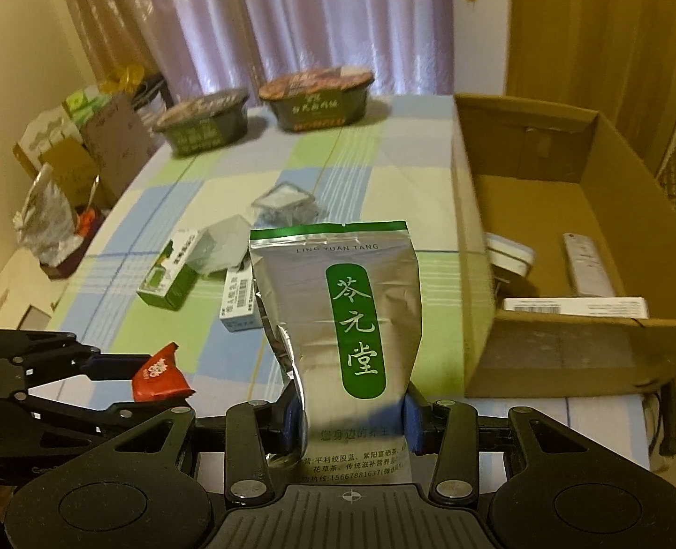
Estimate how far from the lens the point at column 126, row 414 is.
(A) 14.8cm
(B) 8.8cm
(C) 5.3cm
(D) 3.1cm
=> A
I want the one farther from the camera, the point at column 435, row 167 or the point at column 602, row 385.
(A) the point at column 602, row 385
(B) the point at column 435, row 167
=> B
From the camera, how far is the point at column 88, row 327?
(A) 40.6cm
(B) 62.3cm
=> A
camera to the point at column 321, row 26 distance pls
(A) 198.7cm
(B) 125.2cm
=> B
Need the closer of the point at column 590, row 415 and the point at column 565, row 66 to the camera.
(A) the point at column 590, row 415
(B) the point at column 565, row 66
=> A
Straight-line distance, the point at column 565, row 66 to the point at column 590, row 415?
(A) 239.1cm
(B) 68.9cm
(C) 104.3cm
(D) 157.9cm
=> B
